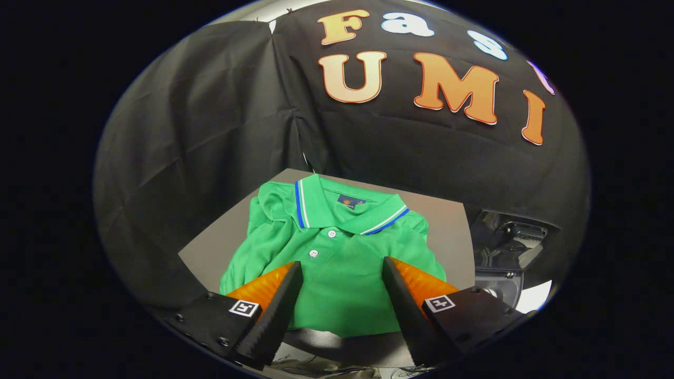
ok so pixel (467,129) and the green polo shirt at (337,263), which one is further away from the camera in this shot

pixel (467,129)

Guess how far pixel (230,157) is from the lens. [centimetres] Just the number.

68.0

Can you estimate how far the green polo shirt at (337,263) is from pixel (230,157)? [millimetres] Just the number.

794

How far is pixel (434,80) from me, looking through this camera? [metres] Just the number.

0.488

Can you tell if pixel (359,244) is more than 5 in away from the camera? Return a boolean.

True

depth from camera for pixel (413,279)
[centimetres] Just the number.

10.5

